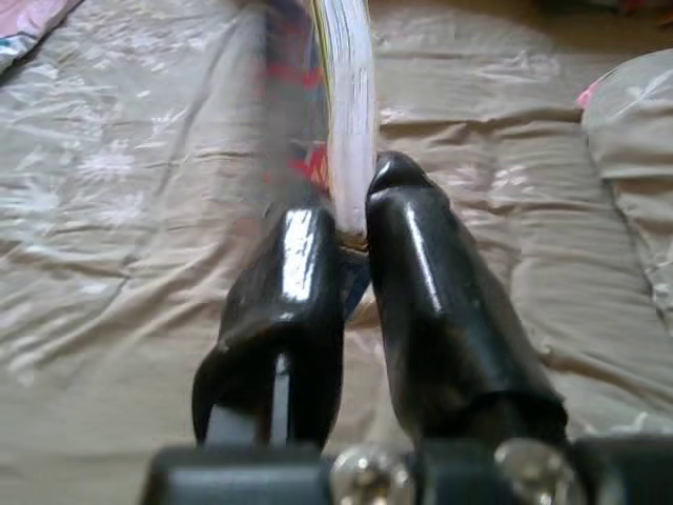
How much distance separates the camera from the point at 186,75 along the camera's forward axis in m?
0.72

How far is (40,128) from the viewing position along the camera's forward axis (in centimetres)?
64.2

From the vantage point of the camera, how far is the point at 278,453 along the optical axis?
53 millimetres

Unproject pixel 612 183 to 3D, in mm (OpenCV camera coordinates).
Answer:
(333, -76, 491)

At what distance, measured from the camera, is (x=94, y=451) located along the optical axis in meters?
0.35

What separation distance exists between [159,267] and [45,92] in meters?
0.47

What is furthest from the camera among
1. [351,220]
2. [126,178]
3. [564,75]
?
[564,75]

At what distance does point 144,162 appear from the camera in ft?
1.93

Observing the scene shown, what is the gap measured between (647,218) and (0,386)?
2.178 feet

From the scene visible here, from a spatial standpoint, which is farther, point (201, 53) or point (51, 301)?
point (201, 53)

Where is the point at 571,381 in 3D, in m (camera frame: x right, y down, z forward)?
(0.216, 0.120, 0.373)

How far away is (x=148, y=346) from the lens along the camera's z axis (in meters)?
0.41

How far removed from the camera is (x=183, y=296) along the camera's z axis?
1.465 feet

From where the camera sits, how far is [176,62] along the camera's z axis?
29.29 inches

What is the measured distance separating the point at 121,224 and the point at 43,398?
0.697 feet

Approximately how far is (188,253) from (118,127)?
293mm

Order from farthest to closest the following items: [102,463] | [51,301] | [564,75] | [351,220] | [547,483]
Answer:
[564,75] > [51,301] > [102,463] > [351,220] > [547,483]

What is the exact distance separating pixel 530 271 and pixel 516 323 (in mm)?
415

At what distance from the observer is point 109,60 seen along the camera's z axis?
29.91 inches

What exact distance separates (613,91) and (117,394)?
66.3cm

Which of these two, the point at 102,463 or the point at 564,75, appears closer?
the point at 102,463

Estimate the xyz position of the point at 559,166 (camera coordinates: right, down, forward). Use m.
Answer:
(0.300, -0.107, 0.545)

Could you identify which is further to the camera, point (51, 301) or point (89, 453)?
point (51, 301)
